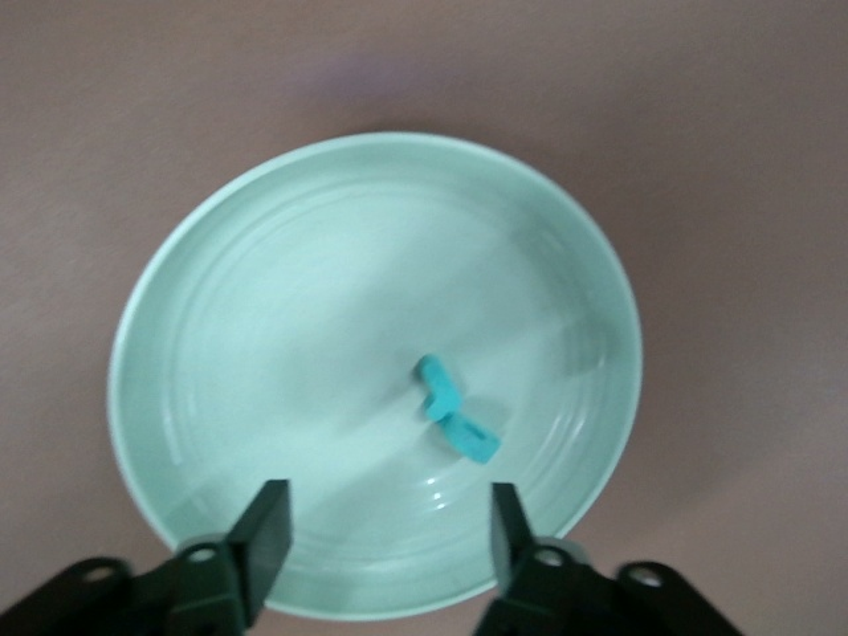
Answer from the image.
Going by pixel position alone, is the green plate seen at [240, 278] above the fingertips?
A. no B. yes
B.
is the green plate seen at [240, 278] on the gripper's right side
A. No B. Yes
A.
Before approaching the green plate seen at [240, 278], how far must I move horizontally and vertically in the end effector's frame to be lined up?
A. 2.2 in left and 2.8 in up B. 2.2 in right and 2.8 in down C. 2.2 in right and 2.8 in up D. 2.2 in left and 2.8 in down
A.
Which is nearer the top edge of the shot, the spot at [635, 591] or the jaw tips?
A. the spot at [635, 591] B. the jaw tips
B.
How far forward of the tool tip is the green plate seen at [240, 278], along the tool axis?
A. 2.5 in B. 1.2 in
B.
